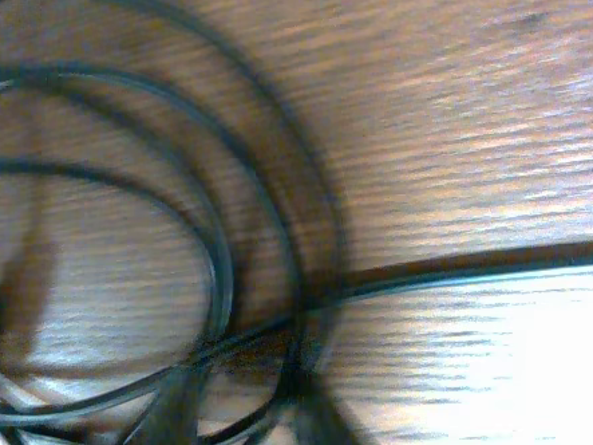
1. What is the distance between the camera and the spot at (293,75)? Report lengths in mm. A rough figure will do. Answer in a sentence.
From the look of it, the spot at (293,75) is 88 mm from the camera.
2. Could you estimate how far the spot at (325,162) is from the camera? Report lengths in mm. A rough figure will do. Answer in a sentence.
The distance between the lens and the spot at (325,162) is 90 mm.
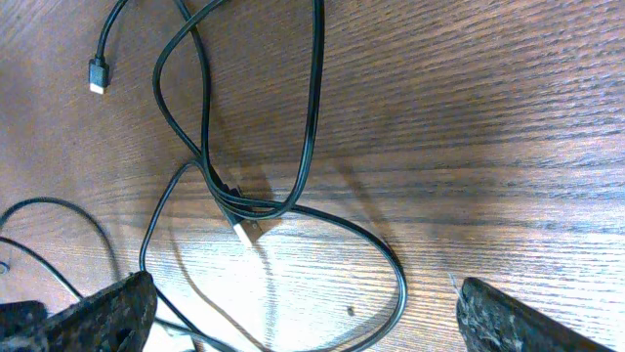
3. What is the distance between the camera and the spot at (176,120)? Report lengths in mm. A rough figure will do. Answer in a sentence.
From the look of it, the spot at (176,120) is 182 mm from the camera.
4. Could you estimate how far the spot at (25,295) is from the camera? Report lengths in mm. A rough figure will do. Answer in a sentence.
The distance between the lens and the spot at (25,295) is 427 mm.
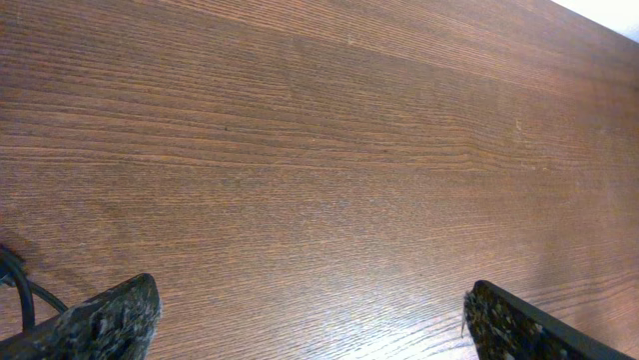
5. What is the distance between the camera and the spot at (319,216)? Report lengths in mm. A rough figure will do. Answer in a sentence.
From the look of it, the spot at (319,216) is 235 mm from the camera.
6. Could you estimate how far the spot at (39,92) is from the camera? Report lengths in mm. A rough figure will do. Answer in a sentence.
The distance between the lens and the spot at (39,92) is 167 mm.
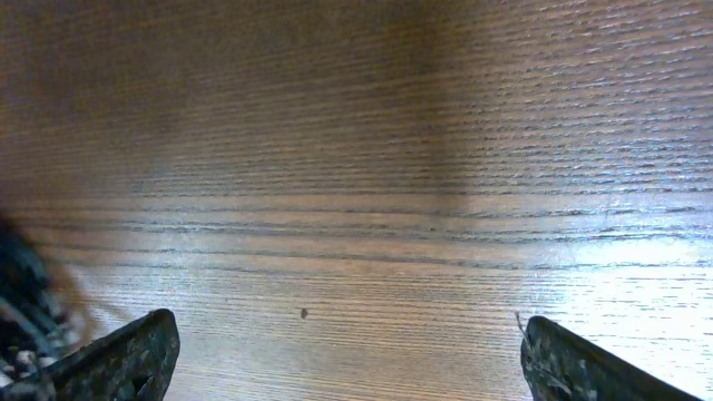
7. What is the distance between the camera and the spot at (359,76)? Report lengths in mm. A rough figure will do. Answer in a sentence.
From the look of it, the spot at (359,76) is 118 mm from the camera.
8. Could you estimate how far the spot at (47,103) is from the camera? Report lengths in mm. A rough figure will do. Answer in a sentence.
The distance between the lens and the spot at (47,103) is 156 mm.
